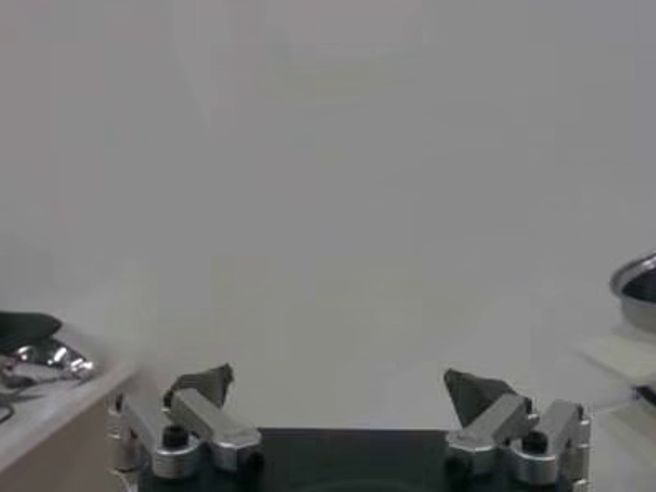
The estimated depth of the spot at pixel (196,358) from the camera is 74.1 centimeters.
The 3D distance between the spot at pixel (229,73) and the spot at pixel (274,32) comes to 7.9 centimeters.
The direct distance between the spot at pixel (564,234) and the spot at pixel (196,358) works out to 50.5 centimeters.
In the real scene, the spot at pixel (366,300) and the spot at pixel (20,19) are separated by 61.1 centimeters, point to point.
The distance between the lens and the spot at pixel (229,73) is 71.7 centimeters.
